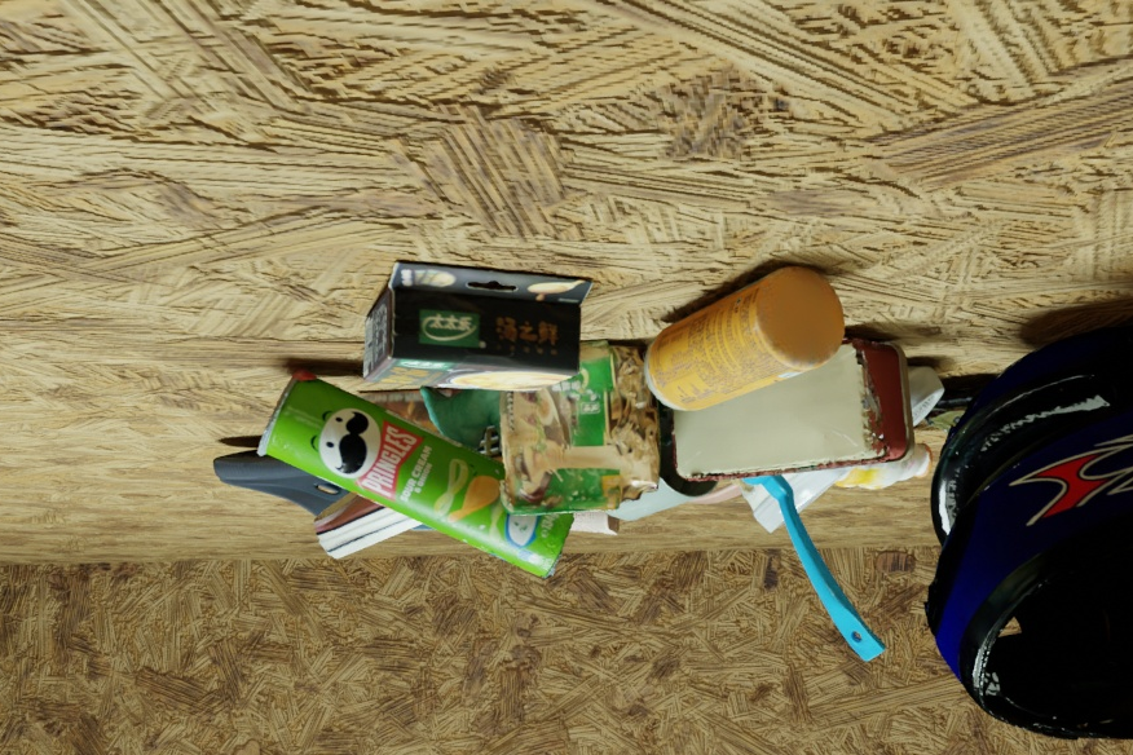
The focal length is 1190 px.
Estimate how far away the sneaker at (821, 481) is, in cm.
97.3
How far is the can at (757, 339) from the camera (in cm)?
70.5
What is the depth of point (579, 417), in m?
0.812
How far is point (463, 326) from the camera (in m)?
0.678
